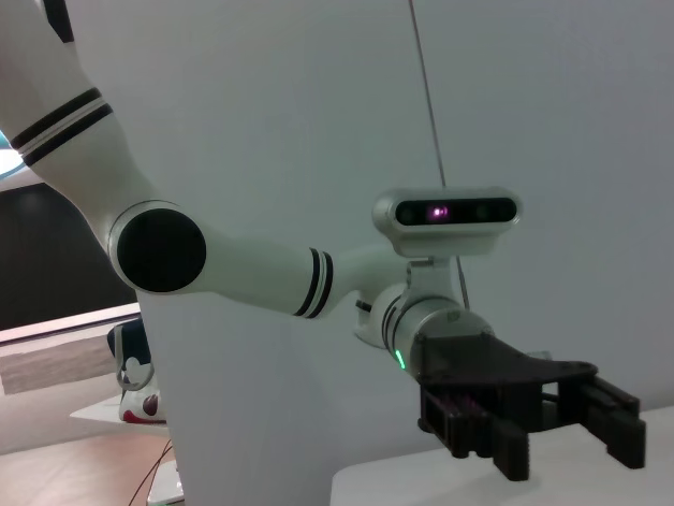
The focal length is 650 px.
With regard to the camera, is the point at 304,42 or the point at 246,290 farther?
the point at 304,42

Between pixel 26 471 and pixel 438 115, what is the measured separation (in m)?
2.909

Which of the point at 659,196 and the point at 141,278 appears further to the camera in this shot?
the point at 659,196

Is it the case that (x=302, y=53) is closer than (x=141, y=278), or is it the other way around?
(x=141, y=278)

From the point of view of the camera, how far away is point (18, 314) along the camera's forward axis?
427.1 centimetres

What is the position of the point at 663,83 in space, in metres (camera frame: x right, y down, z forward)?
(0.375, -0.195, 0.748)

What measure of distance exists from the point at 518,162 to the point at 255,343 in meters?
0.371

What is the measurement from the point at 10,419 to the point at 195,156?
370.2 cm

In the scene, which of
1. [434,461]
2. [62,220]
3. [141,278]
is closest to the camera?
[141,278]

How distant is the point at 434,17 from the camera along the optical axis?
0.744 metres

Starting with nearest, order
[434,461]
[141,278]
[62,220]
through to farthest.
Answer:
[141,278] < [434,461] < [62,220]

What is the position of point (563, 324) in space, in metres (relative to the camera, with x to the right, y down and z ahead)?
(0.266, 0.084, 0.760)

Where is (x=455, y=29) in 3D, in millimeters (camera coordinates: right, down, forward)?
(135, -254, 745)

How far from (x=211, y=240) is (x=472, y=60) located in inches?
17.91

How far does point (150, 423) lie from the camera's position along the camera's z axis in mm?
1127

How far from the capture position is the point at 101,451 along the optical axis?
3.031 meters

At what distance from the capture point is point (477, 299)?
75.8cm

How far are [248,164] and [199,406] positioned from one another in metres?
0.291

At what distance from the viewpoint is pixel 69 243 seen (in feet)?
13.814

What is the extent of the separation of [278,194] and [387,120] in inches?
6.02

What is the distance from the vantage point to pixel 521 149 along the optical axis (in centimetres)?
75.2

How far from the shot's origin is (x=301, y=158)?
75.5 centimetres

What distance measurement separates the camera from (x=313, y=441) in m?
0.769
